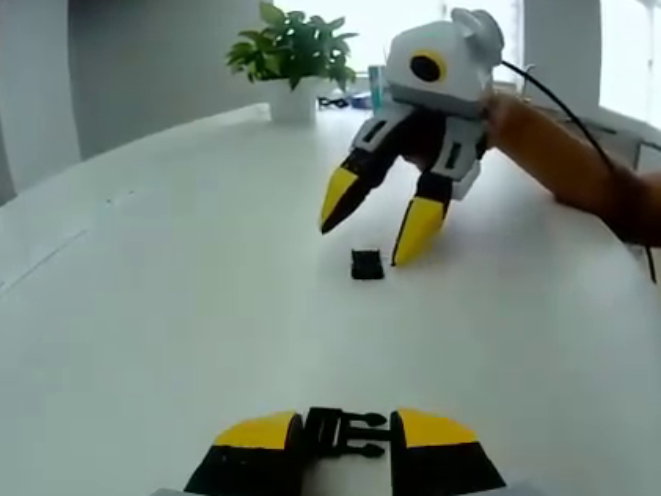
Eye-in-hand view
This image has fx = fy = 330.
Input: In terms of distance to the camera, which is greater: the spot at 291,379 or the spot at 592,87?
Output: The spot at 592,87.
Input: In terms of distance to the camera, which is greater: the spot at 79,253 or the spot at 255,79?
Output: The spot at 255,79.
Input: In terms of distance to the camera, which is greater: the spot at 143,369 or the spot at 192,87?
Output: The spot at 192,87.
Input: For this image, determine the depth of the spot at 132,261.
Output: 24.8 centimetres.
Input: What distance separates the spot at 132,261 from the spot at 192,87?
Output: 257.1 centimetres.
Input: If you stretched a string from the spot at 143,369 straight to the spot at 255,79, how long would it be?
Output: 93.3 centimetres.
